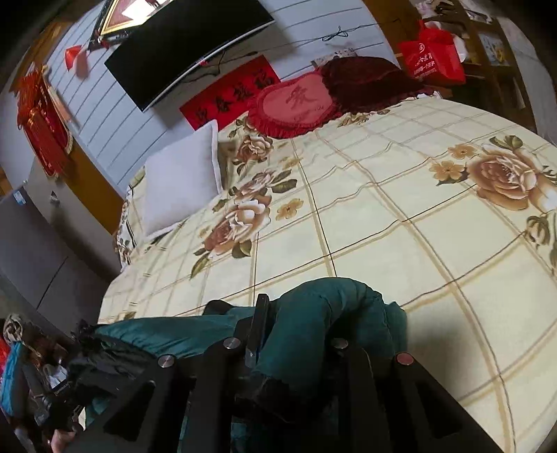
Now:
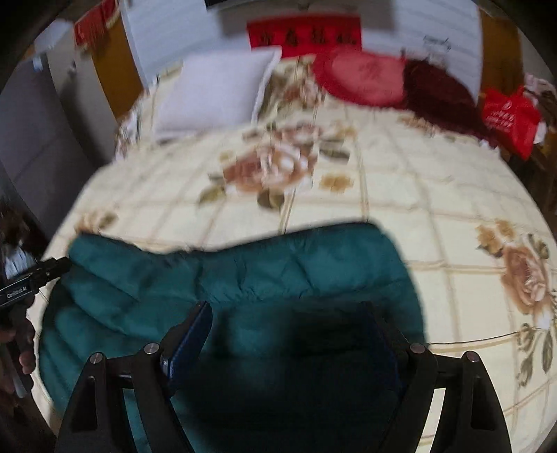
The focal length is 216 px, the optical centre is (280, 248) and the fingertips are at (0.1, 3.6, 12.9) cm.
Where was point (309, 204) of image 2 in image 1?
[271, 236]
